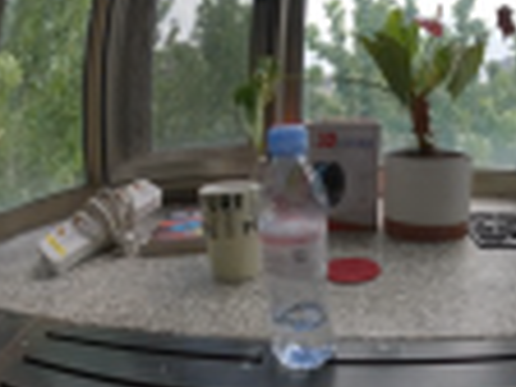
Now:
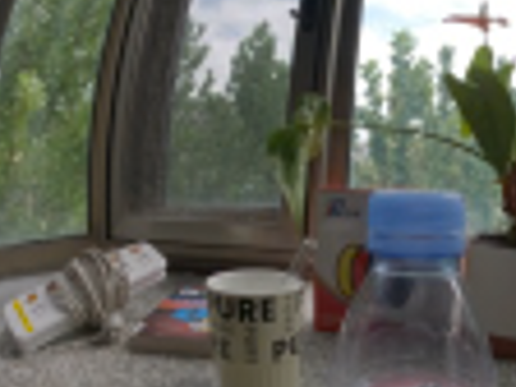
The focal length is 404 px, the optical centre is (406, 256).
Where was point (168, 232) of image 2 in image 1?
[156, 173]
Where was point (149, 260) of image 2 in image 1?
[147, 192]
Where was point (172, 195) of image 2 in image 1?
[158, 142]
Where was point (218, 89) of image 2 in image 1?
[191, 52]
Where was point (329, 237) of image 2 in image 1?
hidden
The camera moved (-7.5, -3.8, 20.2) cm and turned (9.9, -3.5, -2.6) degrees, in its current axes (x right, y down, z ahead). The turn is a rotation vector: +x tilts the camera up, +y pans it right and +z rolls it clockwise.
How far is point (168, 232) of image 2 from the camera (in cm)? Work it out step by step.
Same point in image 1: (156, 173)
Lens distortion: too large to triangulate
Depth ≈ 80.1 cm
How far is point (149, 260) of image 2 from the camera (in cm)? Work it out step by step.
Same point in image 1: (147, 192)
Lens distortion: too large to triangulate
Depth ≈ 56.6 cm
